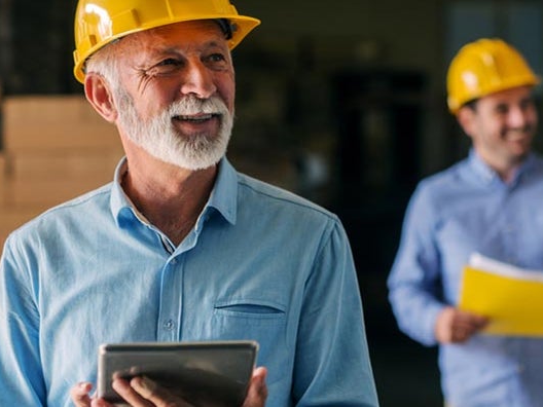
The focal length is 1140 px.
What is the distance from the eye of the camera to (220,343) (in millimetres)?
1614

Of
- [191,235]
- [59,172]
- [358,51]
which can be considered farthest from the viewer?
[358,51]

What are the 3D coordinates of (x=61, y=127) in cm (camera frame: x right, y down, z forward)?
(-98, -35, 538)

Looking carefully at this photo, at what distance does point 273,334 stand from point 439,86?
11180 mm

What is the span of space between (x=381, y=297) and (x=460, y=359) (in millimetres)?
7924

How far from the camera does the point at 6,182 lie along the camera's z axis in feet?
17.9

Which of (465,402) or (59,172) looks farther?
(59,172)

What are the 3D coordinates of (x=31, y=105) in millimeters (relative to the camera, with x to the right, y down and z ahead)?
(-1133, -464, 5459)

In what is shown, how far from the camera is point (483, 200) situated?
373 cm

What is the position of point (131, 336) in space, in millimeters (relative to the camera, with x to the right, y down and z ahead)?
(-229, 218, 1877)

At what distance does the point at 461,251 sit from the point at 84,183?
2.24 metres

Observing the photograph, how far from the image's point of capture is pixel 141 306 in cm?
188

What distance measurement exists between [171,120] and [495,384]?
1.97m

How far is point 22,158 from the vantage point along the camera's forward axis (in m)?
5.44

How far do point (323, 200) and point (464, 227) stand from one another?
816 cm

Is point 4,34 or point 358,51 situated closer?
point 4,34

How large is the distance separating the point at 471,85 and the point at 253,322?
7.51 ft

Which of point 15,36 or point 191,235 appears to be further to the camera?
point 15,36

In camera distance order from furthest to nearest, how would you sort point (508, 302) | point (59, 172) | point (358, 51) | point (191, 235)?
point (358, 51) → point (59, 172) → point (508, 302) → point (191, 235)

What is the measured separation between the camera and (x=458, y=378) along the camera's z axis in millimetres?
3602

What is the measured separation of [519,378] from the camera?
3.51m

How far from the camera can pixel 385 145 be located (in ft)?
41.0

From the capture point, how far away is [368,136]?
41.0 ft
